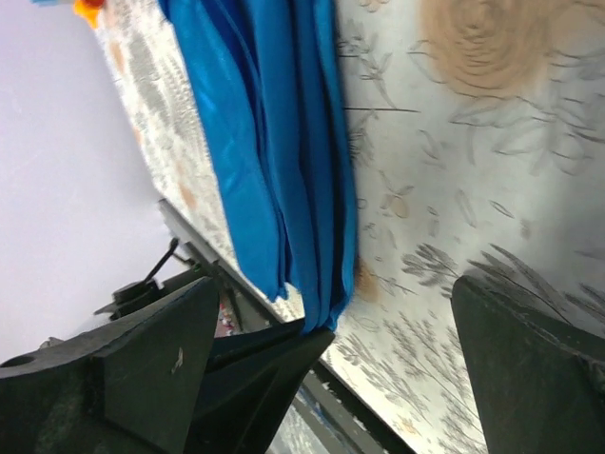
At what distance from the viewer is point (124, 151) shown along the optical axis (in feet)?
2.582

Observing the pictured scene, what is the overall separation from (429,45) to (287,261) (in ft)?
0.492

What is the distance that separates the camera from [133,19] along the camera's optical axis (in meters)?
0.418

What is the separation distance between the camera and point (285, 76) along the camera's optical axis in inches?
6.26

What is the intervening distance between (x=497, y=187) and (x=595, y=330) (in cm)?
4.7

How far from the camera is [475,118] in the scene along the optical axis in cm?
11.4

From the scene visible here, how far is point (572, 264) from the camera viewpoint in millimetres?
104

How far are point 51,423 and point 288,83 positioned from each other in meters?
0.132

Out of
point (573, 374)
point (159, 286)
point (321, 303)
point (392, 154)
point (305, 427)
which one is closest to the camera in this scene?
point (573, 374)

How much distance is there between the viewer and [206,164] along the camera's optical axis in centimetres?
39.6

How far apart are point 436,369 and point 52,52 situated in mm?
766

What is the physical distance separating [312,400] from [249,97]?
306mm

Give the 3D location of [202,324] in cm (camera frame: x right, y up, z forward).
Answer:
(-3.1, -3.0, 13.2)

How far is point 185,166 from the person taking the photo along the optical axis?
1.591ft

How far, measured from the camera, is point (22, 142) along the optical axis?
71.2cm

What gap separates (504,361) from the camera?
3.84 inches

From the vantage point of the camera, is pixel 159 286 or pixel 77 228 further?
pixel 77 228

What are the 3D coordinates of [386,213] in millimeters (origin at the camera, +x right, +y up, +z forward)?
(36, 6, 171)

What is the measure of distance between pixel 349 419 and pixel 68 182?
66.9 cm

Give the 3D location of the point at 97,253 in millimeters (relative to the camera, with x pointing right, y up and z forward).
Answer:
(-392, -52, 825)

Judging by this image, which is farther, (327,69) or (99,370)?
(327,69)

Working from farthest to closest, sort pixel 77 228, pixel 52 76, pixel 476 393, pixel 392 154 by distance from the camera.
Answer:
pixel 77 228 → pixel 52 76 → pixel 392 154 → pixel 476 393

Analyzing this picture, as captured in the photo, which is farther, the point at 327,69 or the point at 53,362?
the point at 327,69
